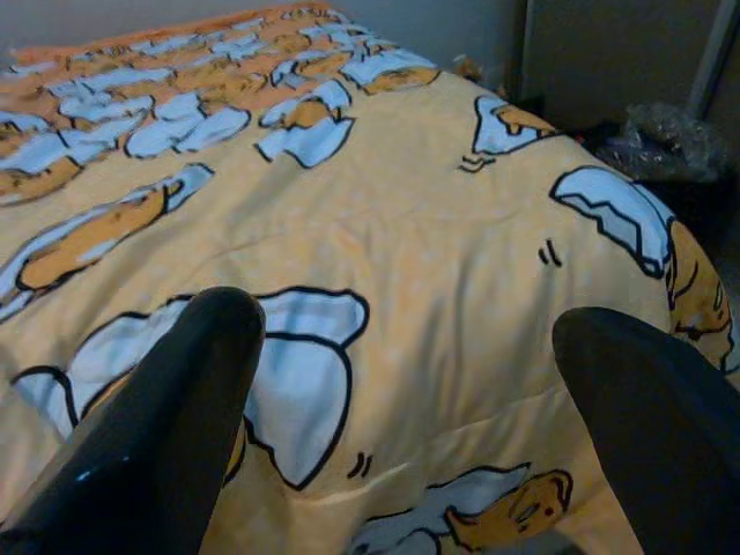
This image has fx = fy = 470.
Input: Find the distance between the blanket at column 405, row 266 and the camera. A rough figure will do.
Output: In camera coordinates, the blanket at column 405, row 266 has a depth of 38 cm.
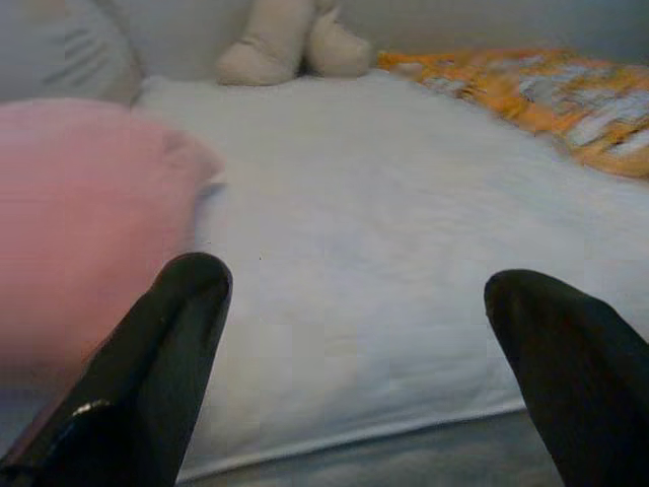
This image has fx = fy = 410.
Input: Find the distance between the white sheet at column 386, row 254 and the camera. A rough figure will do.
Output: In camera coordinates, the white sheet at column 386, row 254 has a depth of 47 cm.
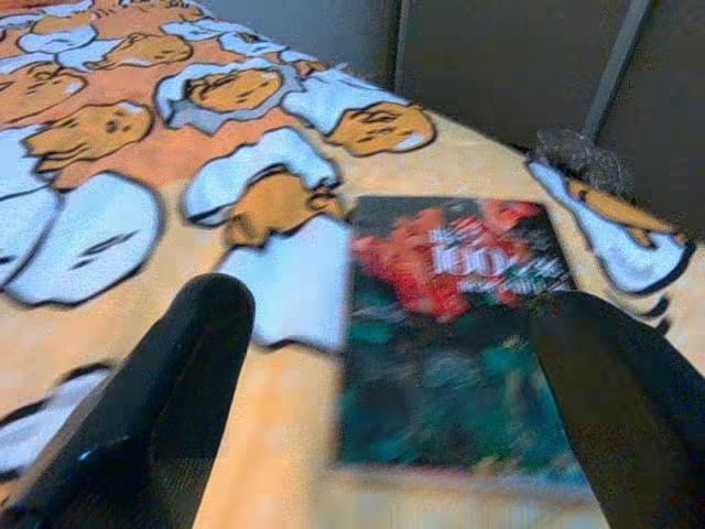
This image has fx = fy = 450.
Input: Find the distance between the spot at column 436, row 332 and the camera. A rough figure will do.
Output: In camera coordinates, the spot at column 436, row 332 has a depth of 24 cm.
